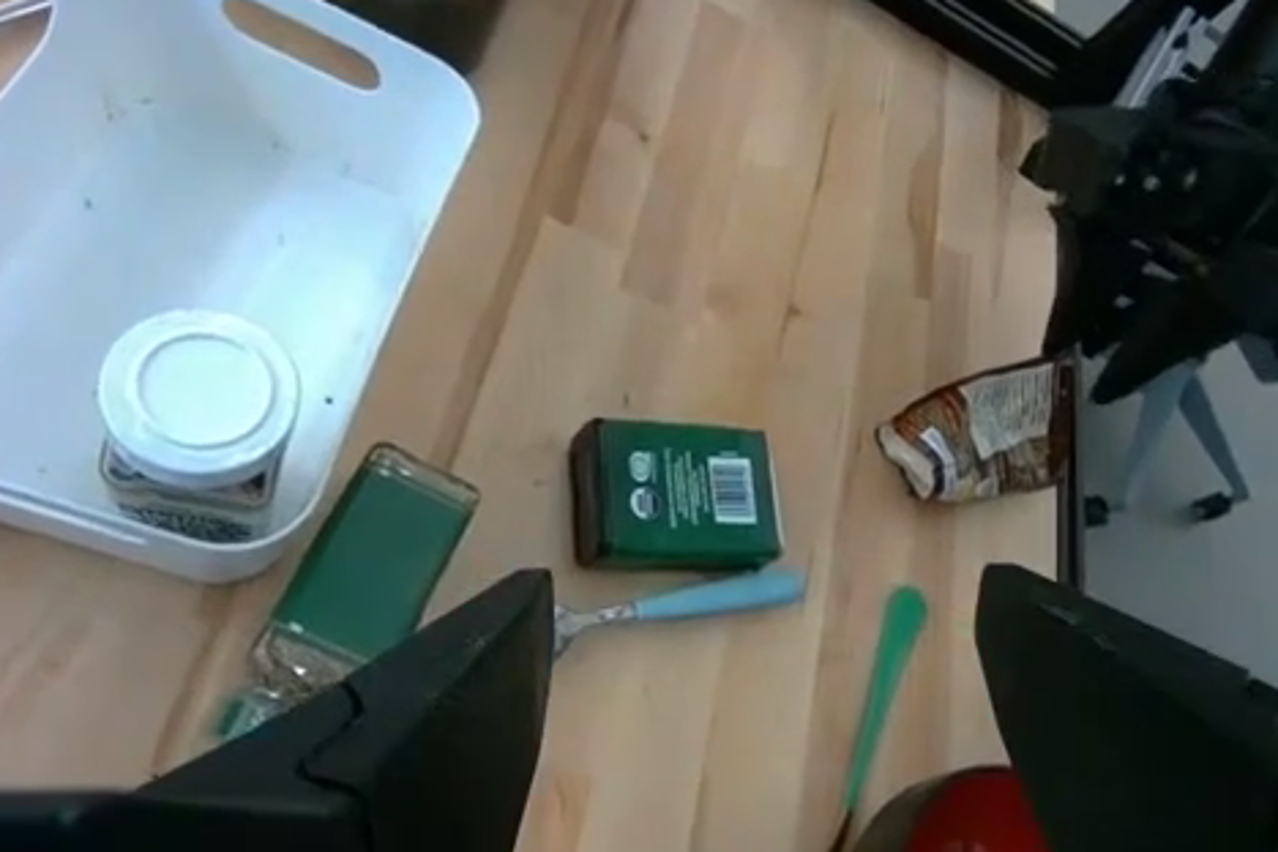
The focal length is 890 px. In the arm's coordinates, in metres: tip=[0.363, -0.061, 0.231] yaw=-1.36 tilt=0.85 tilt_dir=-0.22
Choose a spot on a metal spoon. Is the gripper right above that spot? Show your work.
Metal spoon: at (17, 6)
Going straight down, the gripper lands at: (426, 745)
Offset right in the picture: about -0.187 m
Offset up in the picture: about 0.266 m
Picture right, in the arm's axes = (cos(yaw), sin(yaw)) = (cos(-1.36), sin(-1.36)) = (0.209, -0.978)
Picture up, in the arm's axes = (-sin(yaw), cos(yaw)) = (0.978, 0.209)
Move = offset right * picture right + offset up * picture up = -0.187 * (0.209, -0.978) + 0.266 * (0.978, 0.209) = (0.221, 0.238) m
Target = tip + move = (0.363, -0.061) + (0.221, 0.238) = (0.584, 0.177) m
Distance to move = sqrt(0.221^2 + 0.238^2) = 0.325 m
Lined up (within 0.02 m)? 0.325 >= 0.02, so no
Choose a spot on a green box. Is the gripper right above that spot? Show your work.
Green box: at (673, 479)
Going straight down, the gripper lands at: (426, 745)
Offset right in the picture: about 0.083 m
Offset up in the picture: about 0.105 m
Picture right, in the arm's axes = (cos(yaw), sin(yaw)) = (cos(-1.36), sin(-1.36)) = (0.209, -0.978)
Picture up, in the arm's axes = (-sin(yaw), cos(yaw)) = (0.978, 0.209)
Move = offset right * picture right + offset up * picture up = 0.083 * (0.209, -0.978) + 0.105 * (0.978, 0.209) = (0.120, -0.059) m
Target = tip + move = (0.363, -0.061) + (0.120, -0.059) = (0.483, -0.120) m
Distance to move = sqrt(0.120^2 + (-0.059)^2) = 0.134 m
Lined up (within 0.02 m)? 0.134 >= 0.02, so no
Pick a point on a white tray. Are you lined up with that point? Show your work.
White tray: at (176, 176)
Going straight down, the gripper lands at: (426, 745)
Offset right in the picture: about -0.120 m
Offset up in the picture: about 0.208 m
Picture right, in the arm's axes = (cos(yaw), sin(yaw)) = (cos(-1.36), sin(-1.36)) = (0.209, -0.978)
Picture up, in the arm's axes = (-sin(yaw), cos(yaw)) = (0.978, 0.209)
Move = offset right * picture right + offset up * picture up = -0.120 * (0.209, -0.978) + 0.208 * (0.978, 0.209) = (0.178, 0.161) m
Target = tip + move = (0.363, -0.061) + (0.178, 0.161) = (0.541, 0.100) m
Distance to move = sqrt(0.178^2 + 0.161^2) = 0.240 m
Lined up (within 0.02 m)? 0.240 >= 0.02, so no
